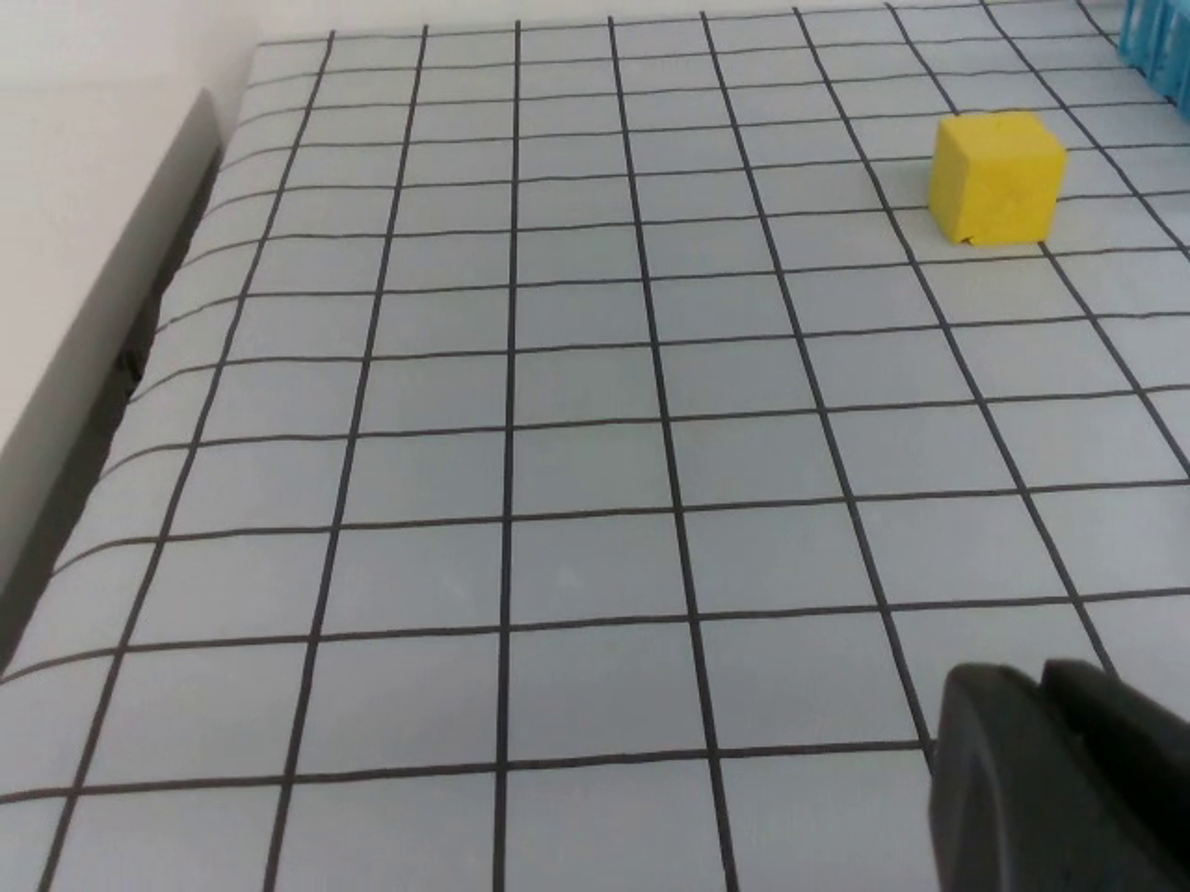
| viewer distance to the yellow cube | 0.434 meters. |
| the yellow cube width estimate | 0.051 meters. |
